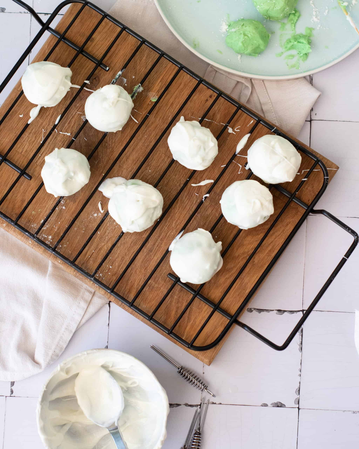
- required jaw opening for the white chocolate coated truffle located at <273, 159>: 1.6 inches
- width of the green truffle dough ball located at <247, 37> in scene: 1.3 inches
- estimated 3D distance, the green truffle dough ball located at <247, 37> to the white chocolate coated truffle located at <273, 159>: 4.4 inches
